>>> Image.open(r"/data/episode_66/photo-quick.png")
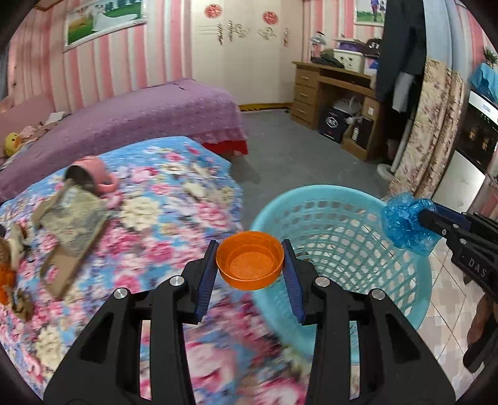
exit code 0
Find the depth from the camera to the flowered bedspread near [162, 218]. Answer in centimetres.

22.6 centimetres

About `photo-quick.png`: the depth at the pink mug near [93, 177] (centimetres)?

23.5 centimetres

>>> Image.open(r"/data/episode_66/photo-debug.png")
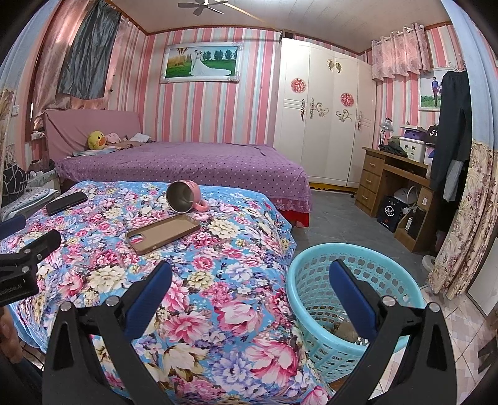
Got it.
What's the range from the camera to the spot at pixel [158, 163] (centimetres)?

110.9 centimetres

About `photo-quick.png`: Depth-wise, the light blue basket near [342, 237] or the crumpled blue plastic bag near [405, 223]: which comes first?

the crumpled blue plastic bag

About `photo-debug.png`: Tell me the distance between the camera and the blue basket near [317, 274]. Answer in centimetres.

35.3 centimetres

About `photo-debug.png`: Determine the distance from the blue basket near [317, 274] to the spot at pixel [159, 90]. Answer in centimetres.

341.5 centimetres

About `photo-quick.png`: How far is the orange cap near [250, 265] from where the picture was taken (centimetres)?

10.7 centimetres

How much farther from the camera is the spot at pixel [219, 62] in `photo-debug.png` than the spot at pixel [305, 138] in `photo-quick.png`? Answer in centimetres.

69.4 centimetres

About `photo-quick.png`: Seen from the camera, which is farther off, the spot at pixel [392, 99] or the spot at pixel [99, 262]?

the spot at pixel [392, 99]

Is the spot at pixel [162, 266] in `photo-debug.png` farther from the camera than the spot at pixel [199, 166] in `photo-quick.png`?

nope

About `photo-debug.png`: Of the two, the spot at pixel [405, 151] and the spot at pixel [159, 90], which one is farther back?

the spot at pixel [159, 90]

